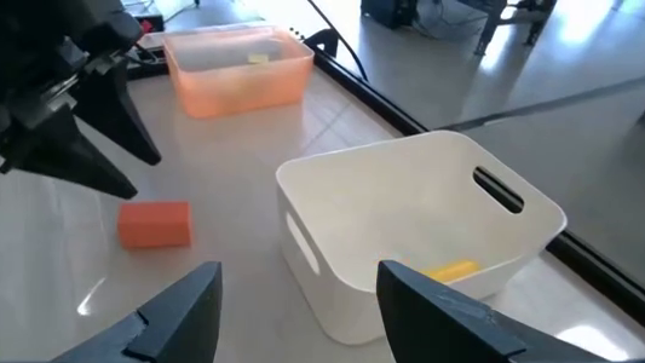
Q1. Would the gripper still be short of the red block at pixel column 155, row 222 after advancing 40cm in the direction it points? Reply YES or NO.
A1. NO.

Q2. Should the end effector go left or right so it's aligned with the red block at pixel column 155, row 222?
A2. Left.

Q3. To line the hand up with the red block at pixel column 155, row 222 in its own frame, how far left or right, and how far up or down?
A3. Left by 10.9cm, then down by 6.7cm.

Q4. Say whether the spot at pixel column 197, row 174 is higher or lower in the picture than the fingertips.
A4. Higher.

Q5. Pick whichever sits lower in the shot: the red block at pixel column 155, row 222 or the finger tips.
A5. The finger tips.

